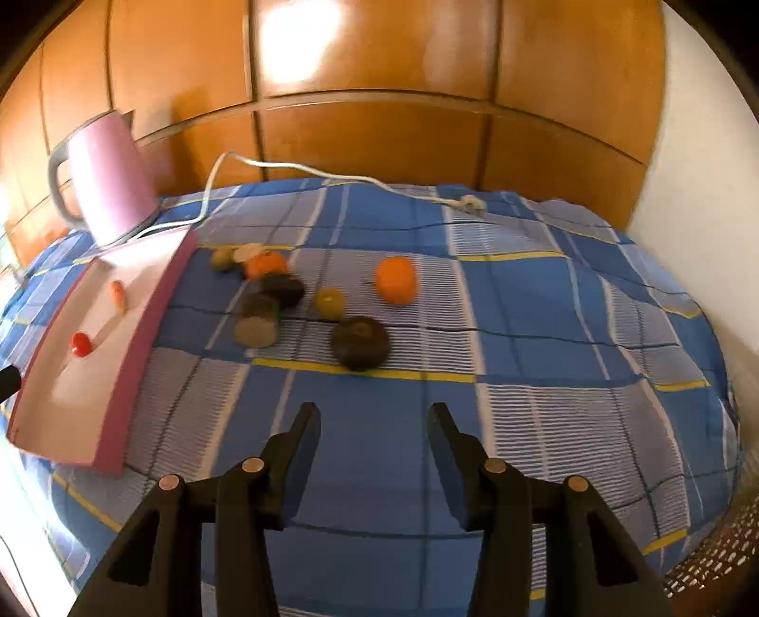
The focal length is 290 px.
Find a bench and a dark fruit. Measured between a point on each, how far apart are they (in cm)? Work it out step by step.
Bench: at (545, 332), depth: about 22.9 cm
Dark fruit: at (360, 342), depth: about 19.2 cm
Difference in the image plane: about 16.3 cm
Depth difference = 22.9 - 19.2 = 3.7 cm
Distance = sqrt(difference in the image plane^2 + depth difference^2) = sqrt(16.3^2 + 3.7^2) = 16.7 cm
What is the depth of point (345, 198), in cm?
37.3
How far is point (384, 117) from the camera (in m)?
0.377
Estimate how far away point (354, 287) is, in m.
0.263
